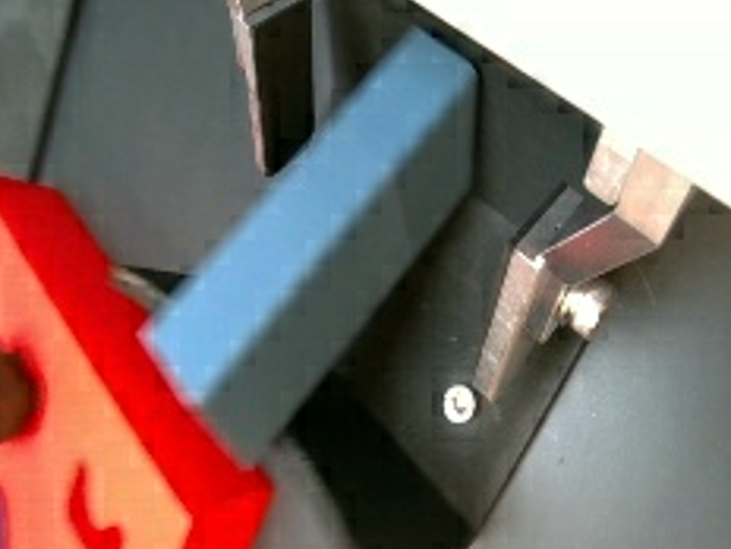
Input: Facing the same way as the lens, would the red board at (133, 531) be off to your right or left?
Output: left
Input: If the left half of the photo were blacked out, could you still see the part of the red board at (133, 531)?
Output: no
